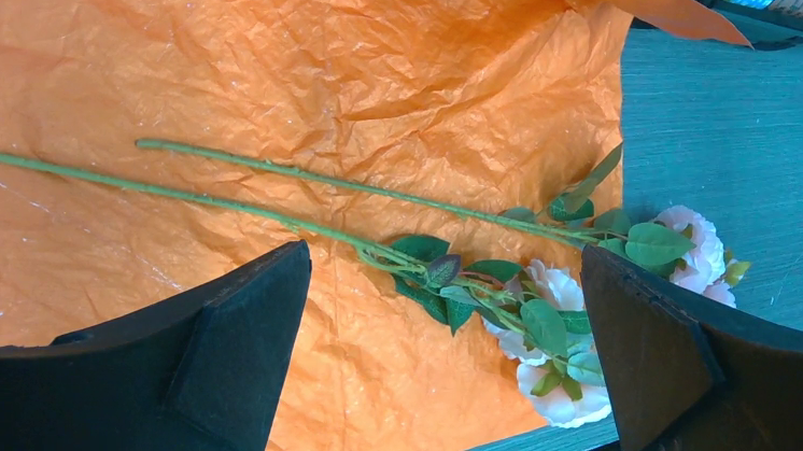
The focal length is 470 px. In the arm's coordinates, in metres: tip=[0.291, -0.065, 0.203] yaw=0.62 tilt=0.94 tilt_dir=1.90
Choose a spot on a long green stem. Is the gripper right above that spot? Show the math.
Long green stem: at (551, 233)
Going straight down, the gripper lands at: (347, 227)
Error right in the image ~ 0.159 m
Error up in the image ~ -0.006 m
Image right, in the arm's axes = (cos(yaw), sin(yaw)) = (cos(0.62), sin(0.62)) = (0.814, 0.581)
Image up, in the arm's axes = (-sin(yaw), cos(yaw)) = (-0.581, 0.814)
Move = error right * image right + error up * image up = 0.159 * (0.814, 0.581) + (-0.006) * (-0.581, 0.814) = (0.133, 0.087) m
Goal = tip + move = (0.291, -0.065) + (0.133, 0.087) = (0.424, 0.022) m
Distance to move = sqrt(0.133**2 + 0.087**2) = 0.159 m
Lined up (within 0.02 m)? 0.159 >= 0.02, so no
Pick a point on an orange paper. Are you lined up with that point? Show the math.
Orange paper: at (393, 62)
Going straight down, the gripper lands at: (347, 227)
Error right in the image ~ 0.030 m
Error up in the image ~ 0.116 m
Image right, in the arm's axes = (cos(yaw), sin(yaw)) = (cos(0.62), sin(0.62)) = (0.814, 0.581)
Image up, in the arm's axes = (-sin(yaw), cos(yaw)) = (-0.581, 0.814)
Move = error right * image right + error up * image up = 0.030 * (0.814, 0.581) + 0.116 * (-0.581, 0.814) = (-0.043, 0.112) m
Goal = tip + move = (0.291, -0.065) + (-0.043, 0.112) = (0.248, 0.047) m
Distance to move = sqrt((-0.043)**2 + 0.112**2) = 0.120 m
Lined up (within 0.02 m)? 0.120 >= 0.02, so no
